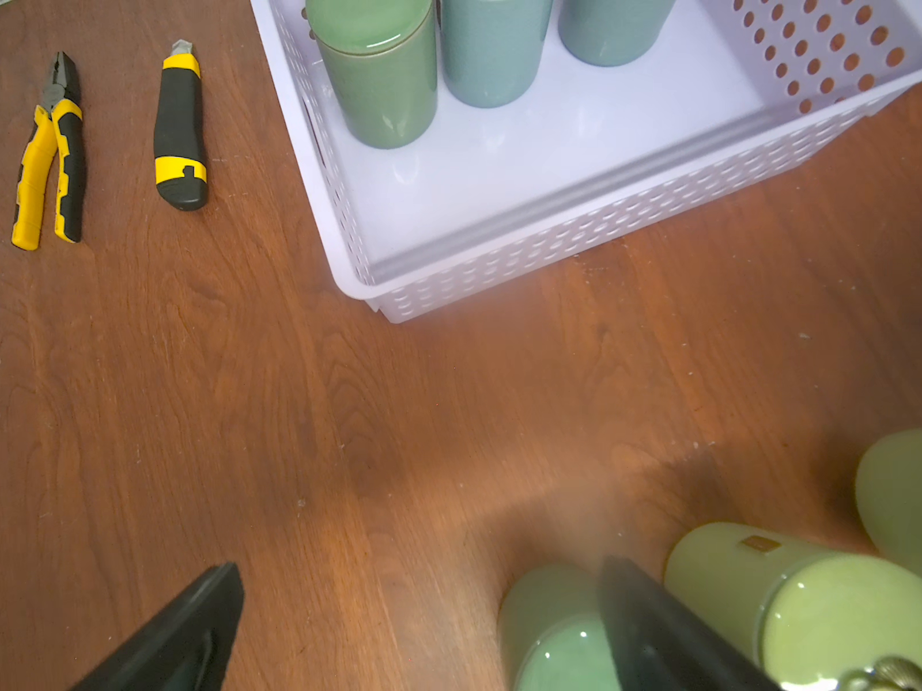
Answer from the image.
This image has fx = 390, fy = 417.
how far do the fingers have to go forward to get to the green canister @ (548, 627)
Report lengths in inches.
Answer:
That'd be 1.5 inches.
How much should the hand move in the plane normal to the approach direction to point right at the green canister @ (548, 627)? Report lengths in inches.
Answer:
It's 2.2 inches to the right and 3.6 inches down in the gripper's frame.
